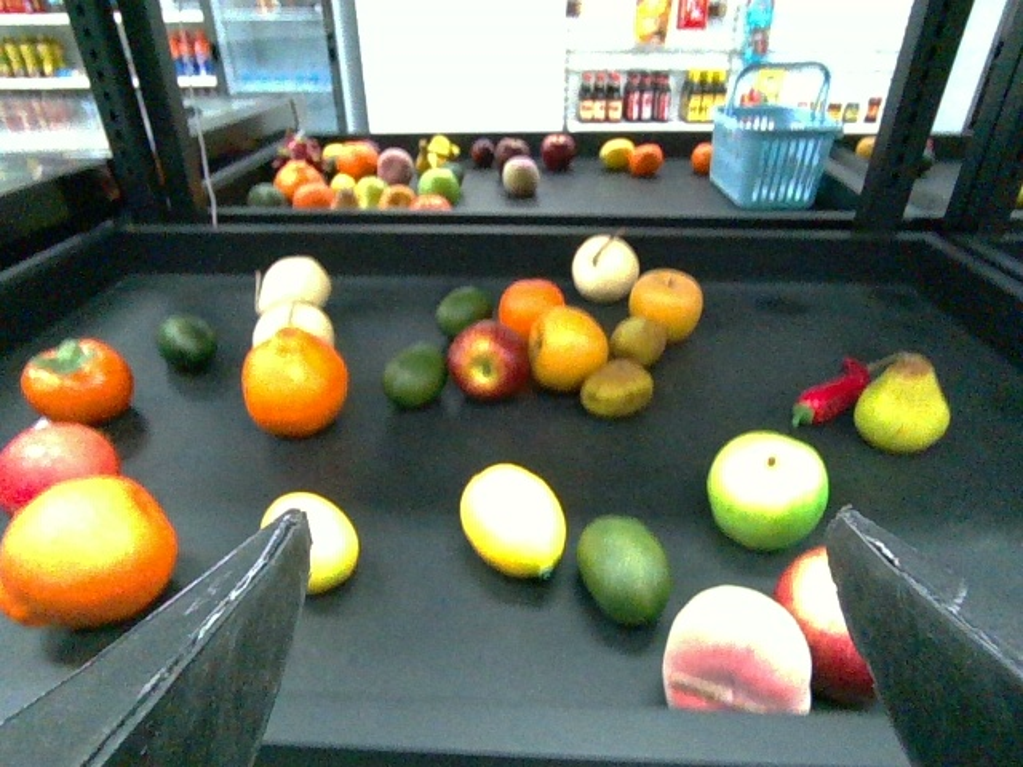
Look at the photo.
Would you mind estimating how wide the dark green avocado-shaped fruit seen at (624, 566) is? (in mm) 59 mm
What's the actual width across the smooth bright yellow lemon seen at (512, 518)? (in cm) 8 cm
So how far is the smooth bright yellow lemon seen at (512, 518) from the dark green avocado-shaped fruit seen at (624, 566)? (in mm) 83 mm
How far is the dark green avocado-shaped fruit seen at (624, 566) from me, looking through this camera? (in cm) 42 cm
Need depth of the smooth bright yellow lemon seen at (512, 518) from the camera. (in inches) 18 in
